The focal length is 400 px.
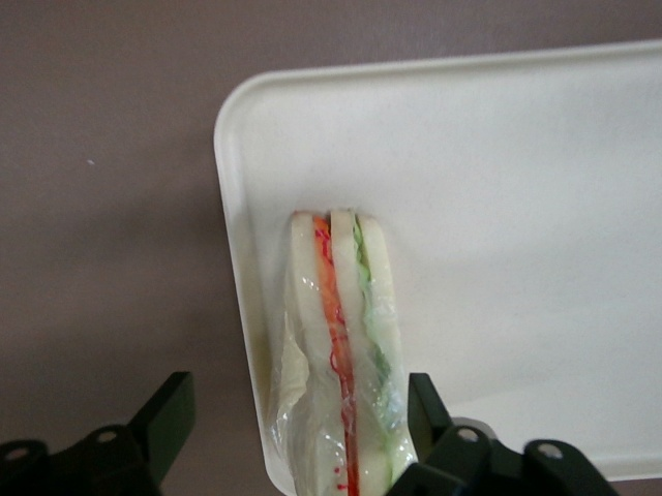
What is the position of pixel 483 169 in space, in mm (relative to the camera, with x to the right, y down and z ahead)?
(81, -45, 217)

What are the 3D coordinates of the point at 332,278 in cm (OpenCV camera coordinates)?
(-0.1, 1.2, 19.7)

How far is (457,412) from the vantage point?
0.261m

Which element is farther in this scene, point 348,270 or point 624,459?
point 624,459

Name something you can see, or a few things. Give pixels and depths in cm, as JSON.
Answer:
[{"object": "tray", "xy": [497, 207], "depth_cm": 22.3}, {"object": "sandwich", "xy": [341, 352], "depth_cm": 17.8}]

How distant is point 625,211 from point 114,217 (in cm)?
28.7

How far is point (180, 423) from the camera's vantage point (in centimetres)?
13.8

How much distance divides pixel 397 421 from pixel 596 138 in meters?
0.180

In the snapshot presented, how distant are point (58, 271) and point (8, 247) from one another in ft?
0.095

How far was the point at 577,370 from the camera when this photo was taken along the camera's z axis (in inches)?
10.01

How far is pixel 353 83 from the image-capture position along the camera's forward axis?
0.204 metres

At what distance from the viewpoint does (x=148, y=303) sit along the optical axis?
0.238m

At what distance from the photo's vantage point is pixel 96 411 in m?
0.258

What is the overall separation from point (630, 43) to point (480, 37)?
2.98 inches

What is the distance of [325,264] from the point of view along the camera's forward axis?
7.89 inches

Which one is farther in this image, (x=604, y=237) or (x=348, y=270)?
(x=604, y=237)

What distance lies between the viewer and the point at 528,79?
0.205 m
